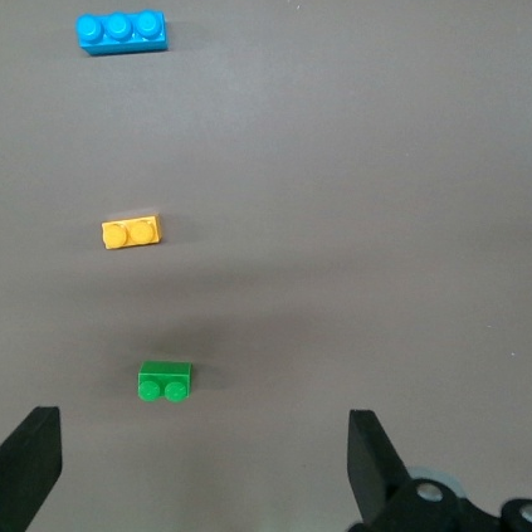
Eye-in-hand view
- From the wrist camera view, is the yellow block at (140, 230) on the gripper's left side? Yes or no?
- Yes
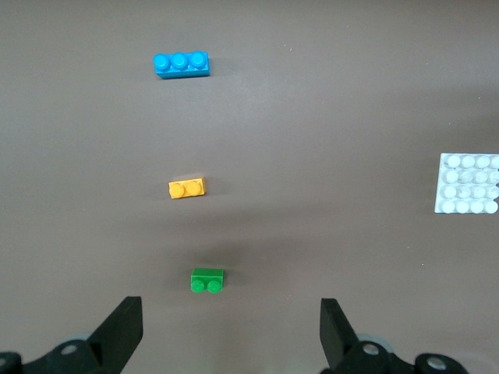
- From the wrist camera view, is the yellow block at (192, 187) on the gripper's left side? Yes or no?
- Yes
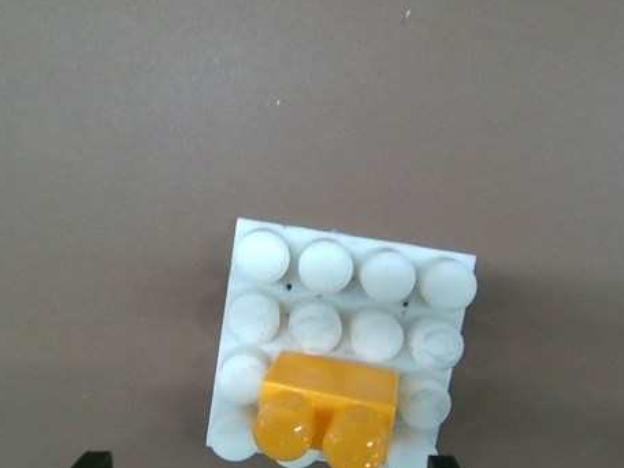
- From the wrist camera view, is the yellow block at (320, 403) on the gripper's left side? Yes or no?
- No
